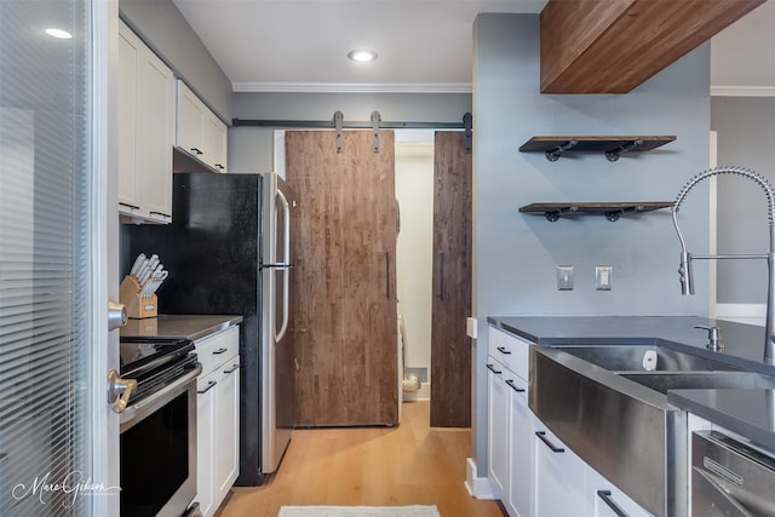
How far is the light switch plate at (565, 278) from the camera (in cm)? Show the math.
Edge pixels: (565, 265), (565, 291)
Real span ≈ 12.7 cm
Apparent span = 291 − 265 = 26 px
Focal length ≈ 440 px
Distance = focal length × real span / apparent span = 440 × 12.7 / 26 = 214.9 cm
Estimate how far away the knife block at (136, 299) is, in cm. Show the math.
Edge pixels: (134, 277), (134, 319)
Real span ≈ 19.4 cm
Apparent span = 319 − 277 = 42 px
Distance = focal length × real span / apparent span = 440 × 19.4 / 42 = 203.2 cm
